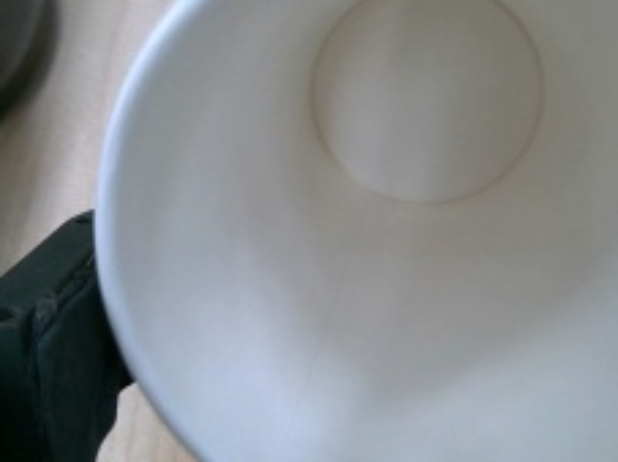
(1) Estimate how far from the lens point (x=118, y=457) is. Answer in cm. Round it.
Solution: I'd estimate 17 cm.
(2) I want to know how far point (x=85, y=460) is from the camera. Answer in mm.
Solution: Depth: 74 mm.
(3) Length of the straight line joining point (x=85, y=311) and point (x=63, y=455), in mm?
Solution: I get 16 mm.
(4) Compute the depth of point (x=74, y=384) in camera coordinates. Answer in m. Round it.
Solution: About 0.07 m from the camera.
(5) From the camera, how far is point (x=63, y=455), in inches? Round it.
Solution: I'd estimate 3 in.
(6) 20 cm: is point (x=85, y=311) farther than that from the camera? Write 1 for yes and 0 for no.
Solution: 0
